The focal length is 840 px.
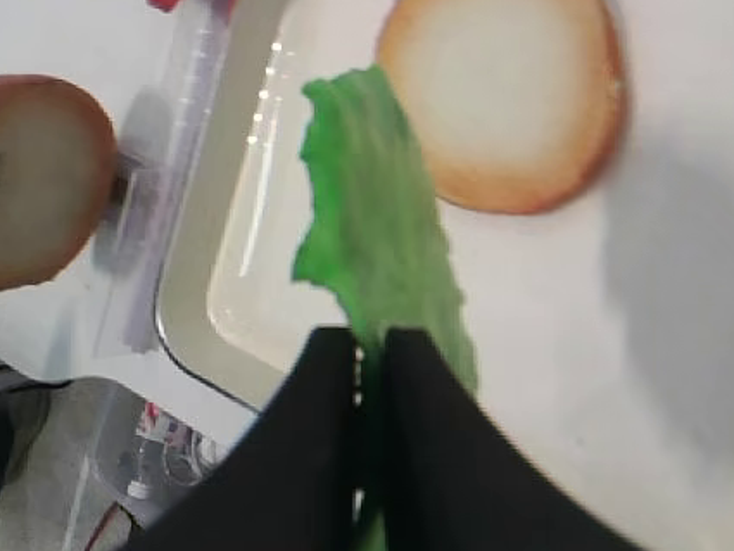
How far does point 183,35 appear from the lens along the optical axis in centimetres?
38.3

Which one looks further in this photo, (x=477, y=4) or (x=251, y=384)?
(x=251, y=384)

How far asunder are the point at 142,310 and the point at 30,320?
79 millimetres

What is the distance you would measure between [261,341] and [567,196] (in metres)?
0.153

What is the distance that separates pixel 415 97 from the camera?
0.311 m

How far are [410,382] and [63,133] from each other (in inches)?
11.83

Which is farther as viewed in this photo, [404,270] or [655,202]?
[655,202]

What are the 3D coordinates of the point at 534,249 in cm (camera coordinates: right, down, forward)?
(6.3, -1.0, 31.5)

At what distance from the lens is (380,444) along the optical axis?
0.384 ft

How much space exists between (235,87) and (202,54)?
0.035 meters

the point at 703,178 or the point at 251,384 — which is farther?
the point at 251,384

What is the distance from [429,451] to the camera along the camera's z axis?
0.086m

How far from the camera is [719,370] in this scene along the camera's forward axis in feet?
0.947

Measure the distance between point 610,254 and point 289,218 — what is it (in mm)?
137

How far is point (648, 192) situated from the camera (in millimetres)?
295

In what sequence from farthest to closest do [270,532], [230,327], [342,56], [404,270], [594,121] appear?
[230,327] → [342,56] → [594,121] → [404,270] → [270,532]

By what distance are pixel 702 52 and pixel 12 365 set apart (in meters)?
0.359

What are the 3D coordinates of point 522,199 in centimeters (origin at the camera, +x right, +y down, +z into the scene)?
(5.5, -2.7, 29.7)

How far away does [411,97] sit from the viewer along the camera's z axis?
312 mm

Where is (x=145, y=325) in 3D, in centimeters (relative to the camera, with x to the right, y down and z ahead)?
(-10.3, 2.3, 39.7)

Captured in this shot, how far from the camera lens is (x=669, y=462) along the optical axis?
299 mm

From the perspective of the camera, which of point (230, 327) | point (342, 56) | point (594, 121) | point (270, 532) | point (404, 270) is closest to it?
point (270, 532)

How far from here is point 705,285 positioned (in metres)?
0.288
